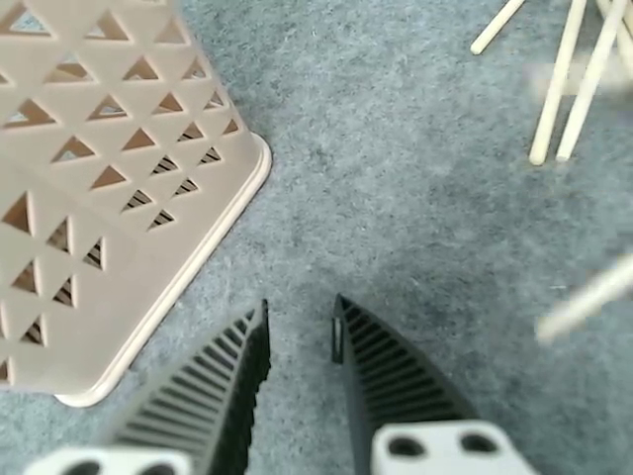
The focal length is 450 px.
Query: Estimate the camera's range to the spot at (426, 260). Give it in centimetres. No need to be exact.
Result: 16 cm
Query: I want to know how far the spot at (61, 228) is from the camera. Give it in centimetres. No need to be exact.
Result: 13 cm
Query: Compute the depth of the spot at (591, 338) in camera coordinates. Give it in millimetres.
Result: 139 mm
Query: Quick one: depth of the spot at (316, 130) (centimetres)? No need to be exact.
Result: 20 cm
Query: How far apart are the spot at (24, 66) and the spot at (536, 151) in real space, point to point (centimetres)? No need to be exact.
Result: 16 cm
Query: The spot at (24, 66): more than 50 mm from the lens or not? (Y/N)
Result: Y
